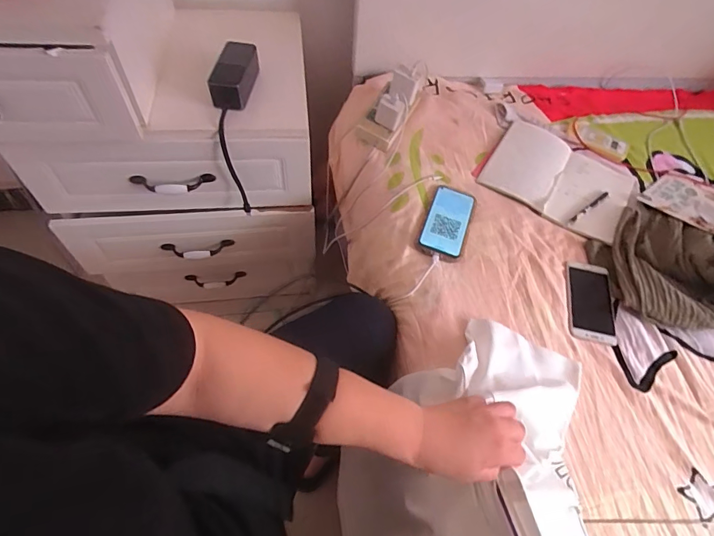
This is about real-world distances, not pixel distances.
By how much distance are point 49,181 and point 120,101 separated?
0.24 metres

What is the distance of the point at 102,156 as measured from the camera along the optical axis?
2.320ft

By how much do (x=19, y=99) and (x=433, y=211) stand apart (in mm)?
618

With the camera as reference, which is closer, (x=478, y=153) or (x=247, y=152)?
(x=247, y=152)

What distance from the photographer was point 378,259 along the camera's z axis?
735mm

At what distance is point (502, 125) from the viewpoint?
0.88 meters

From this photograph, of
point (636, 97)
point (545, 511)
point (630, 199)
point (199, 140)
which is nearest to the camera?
point (545, 511)

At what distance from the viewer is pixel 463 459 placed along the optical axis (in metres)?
0.39

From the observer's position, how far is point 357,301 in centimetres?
67.7

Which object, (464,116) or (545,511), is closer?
(545,511)

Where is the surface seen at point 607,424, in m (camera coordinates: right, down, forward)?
(0.344, 0.214, 0.563)

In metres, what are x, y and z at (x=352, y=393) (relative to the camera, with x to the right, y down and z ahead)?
(-0.003, 0.110, 0.378)

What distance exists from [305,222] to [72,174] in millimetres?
396

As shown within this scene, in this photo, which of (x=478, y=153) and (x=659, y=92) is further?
(x=659, y=92)

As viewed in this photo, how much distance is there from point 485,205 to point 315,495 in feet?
2.29

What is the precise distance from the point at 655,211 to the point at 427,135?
457 mm

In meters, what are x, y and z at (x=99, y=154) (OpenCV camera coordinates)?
(-0.406, -0.181, 0.702)

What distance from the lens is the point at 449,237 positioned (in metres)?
0.71

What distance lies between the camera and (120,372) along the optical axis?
0.27 meters

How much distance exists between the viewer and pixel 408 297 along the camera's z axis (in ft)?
2.16

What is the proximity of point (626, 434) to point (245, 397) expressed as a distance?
518 mm

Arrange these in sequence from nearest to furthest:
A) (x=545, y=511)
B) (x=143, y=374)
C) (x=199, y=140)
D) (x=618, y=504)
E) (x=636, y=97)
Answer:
(x=143, y=374), (x=545, y=511), (x=618, y=504), (x=199, y=140), (x=636, y=97)

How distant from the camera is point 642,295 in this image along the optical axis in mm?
649
